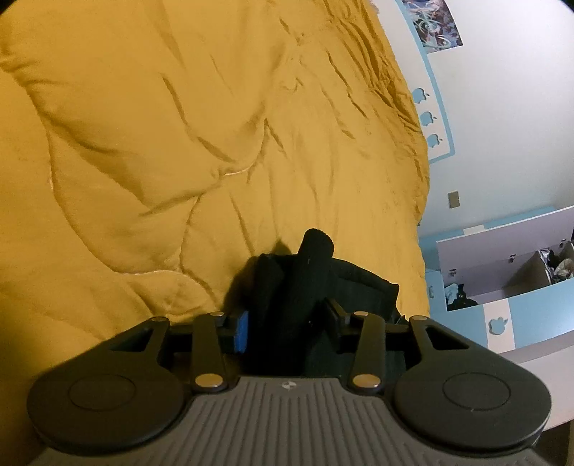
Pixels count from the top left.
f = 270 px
the yellow bedspread seen at x=179, y=143 depth (from camera)	5 in
point x=462, y=144 depth (from camera)	66 in
point x=124, y=74 depth (from camera)	4 in
point x=182, y=263 depth (from camera)	4 in
